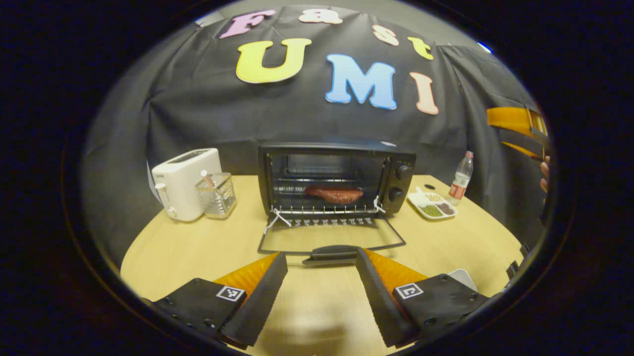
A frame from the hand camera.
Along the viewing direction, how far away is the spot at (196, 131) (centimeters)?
roughly 52.4 cm

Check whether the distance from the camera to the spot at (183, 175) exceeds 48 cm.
no

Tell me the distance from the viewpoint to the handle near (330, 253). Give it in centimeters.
roughly 23.5 cm

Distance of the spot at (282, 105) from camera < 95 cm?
yes

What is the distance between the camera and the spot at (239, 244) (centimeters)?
roughly 29.6 cm

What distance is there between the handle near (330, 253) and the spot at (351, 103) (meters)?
roughly 0.661 m

